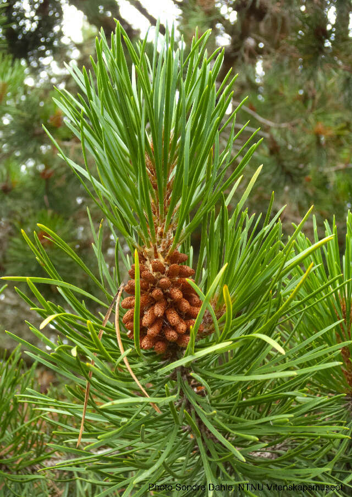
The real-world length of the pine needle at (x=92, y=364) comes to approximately 62 millimeters.
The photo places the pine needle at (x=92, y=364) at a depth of 235 millimeters.
